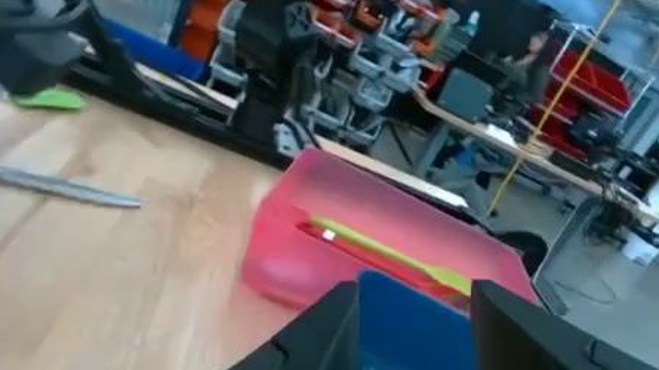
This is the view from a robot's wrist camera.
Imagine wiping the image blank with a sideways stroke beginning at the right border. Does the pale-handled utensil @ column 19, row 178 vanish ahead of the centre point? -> no
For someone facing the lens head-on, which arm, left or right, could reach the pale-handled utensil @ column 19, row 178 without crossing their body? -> right
